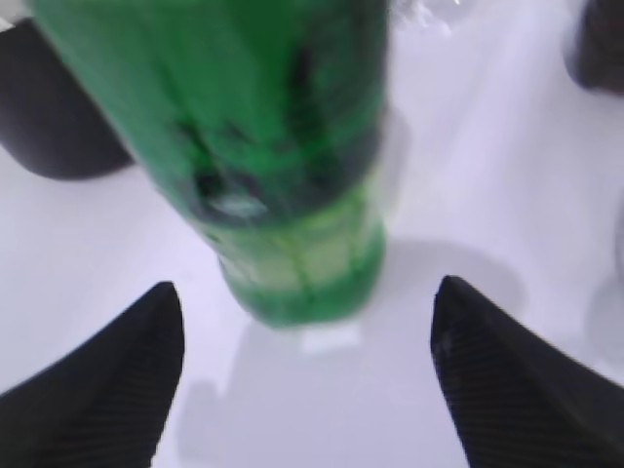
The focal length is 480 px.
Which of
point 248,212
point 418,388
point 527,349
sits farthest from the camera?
point 418,388

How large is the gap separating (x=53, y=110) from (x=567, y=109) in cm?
22.9

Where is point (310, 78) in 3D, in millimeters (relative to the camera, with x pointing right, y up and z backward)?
(-1, 23, -81)

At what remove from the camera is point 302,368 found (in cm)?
16.9

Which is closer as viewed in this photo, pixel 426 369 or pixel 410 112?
pixel 426 369

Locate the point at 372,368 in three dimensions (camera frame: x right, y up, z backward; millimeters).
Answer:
(20, -53, -166)

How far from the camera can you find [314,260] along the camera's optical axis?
5.35 inches

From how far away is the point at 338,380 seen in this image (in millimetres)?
165

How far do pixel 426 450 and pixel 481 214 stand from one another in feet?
0.306

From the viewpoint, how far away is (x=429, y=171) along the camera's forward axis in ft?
0.695

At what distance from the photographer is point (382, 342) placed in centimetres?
17.1

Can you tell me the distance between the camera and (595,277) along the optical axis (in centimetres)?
18.0

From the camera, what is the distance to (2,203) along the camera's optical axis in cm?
23.6

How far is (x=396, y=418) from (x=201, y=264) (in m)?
0.101

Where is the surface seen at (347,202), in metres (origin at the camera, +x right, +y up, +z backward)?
(0.008, 0.003, -0.119)

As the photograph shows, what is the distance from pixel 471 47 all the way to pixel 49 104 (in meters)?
0.208

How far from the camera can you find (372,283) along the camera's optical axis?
18.0cm

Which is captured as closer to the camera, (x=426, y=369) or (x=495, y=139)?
(x=426, y=369)

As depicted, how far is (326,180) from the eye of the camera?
0.106 m

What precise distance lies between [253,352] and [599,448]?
13.2 centimetres

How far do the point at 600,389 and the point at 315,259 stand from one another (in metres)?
0.077

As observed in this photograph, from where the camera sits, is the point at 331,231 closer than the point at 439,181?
Yes

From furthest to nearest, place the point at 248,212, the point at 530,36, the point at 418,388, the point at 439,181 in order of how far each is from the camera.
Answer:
the point at 530,36
the point at 439,181
the point at 418,388
the point at 248,212
